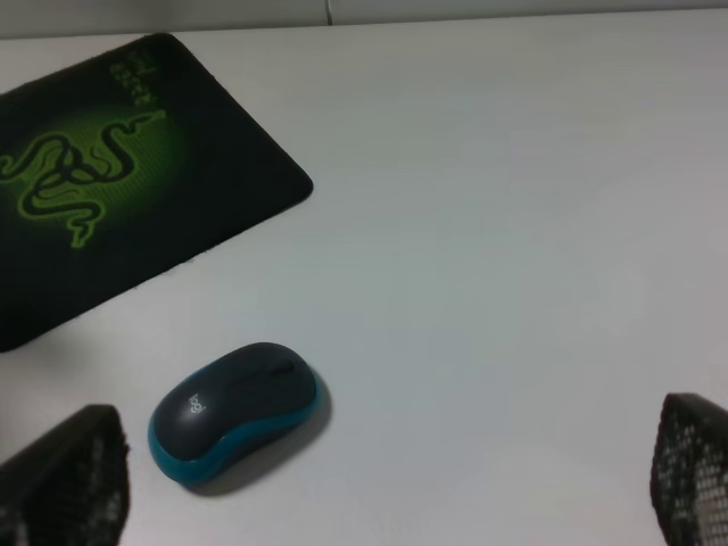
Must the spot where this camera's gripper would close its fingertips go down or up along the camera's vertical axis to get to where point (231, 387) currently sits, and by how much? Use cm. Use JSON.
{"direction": "down", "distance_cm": 3.0}

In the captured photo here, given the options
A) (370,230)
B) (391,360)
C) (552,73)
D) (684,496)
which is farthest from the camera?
(552,73)

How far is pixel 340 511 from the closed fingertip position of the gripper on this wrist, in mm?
267

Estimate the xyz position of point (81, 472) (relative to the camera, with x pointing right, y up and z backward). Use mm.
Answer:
(-41, -29, -102)

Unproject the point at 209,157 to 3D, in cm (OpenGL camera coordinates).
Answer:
(-12.1, 9.5, -54.7)

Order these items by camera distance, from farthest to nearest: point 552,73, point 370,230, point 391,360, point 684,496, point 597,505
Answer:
point 552,73
point 370,230
point 391,360
point 597,505
point 684,496

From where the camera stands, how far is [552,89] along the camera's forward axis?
0.57 meters

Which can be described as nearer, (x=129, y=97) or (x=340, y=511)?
(x=340, y=511)

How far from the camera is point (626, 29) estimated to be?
61.5cm

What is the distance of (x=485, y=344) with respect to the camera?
42.5 centimetres

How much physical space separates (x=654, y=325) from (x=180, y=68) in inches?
17.84

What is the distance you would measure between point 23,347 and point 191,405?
15.2 centimetres

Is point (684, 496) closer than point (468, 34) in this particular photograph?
Yes

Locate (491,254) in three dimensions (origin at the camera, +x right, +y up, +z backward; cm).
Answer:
(8.9, 1.6, -46.9)

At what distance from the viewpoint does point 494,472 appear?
1.229 feet

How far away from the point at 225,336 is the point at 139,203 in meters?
0.14

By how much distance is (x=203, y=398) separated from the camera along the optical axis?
373 millimetres

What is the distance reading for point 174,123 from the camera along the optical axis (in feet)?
1.89

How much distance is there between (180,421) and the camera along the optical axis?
0.37 m

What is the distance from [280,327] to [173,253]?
0.342 ft

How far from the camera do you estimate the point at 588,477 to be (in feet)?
1.21

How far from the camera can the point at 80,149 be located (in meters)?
0.56

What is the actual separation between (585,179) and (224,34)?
36.8 centimetres

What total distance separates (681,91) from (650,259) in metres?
0.18

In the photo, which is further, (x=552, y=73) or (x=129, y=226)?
(x=552, y=73)

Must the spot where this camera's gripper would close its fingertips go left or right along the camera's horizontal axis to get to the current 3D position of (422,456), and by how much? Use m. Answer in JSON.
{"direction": "right", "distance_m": 0.029}

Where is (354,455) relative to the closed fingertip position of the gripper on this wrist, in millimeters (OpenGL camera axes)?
(-9, -70, -267)
